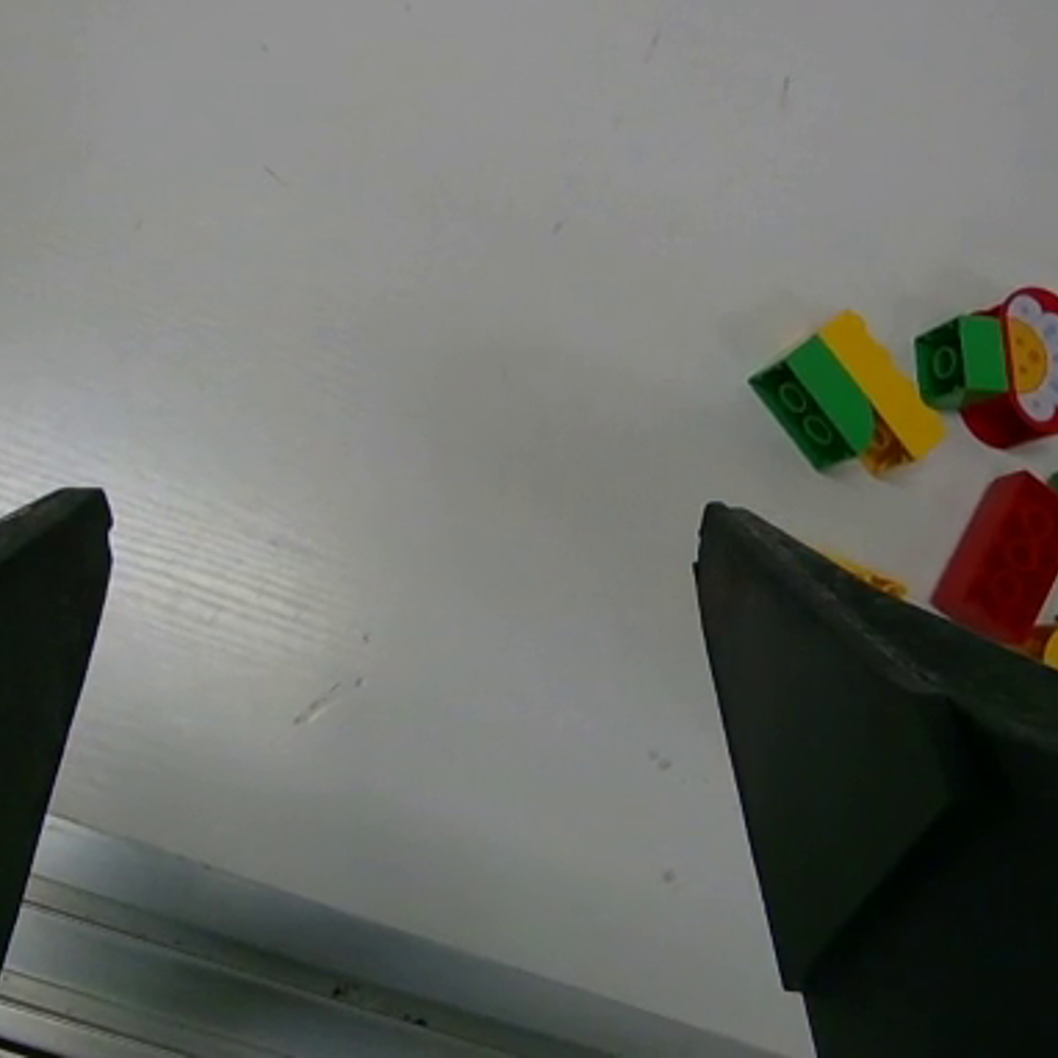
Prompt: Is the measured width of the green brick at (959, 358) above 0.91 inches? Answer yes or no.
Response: yes

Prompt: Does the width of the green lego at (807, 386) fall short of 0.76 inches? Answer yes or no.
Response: no

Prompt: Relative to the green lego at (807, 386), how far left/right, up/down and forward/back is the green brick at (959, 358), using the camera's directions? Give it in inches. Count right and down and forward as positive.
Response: (2.8, -0.5, 0.9)

